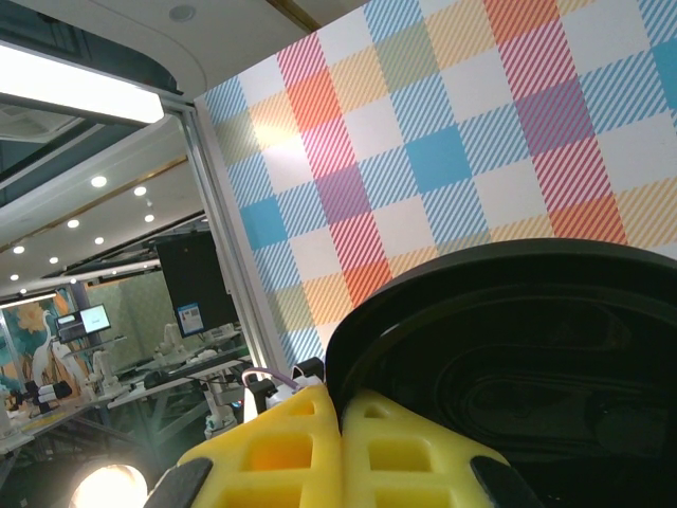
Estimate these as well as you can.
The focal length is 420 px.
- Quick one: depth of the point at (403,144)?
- ~0.690 m.
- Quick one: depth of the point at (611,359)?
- ~0.091 m.
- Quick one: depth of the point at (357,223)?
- ~0.742 m.
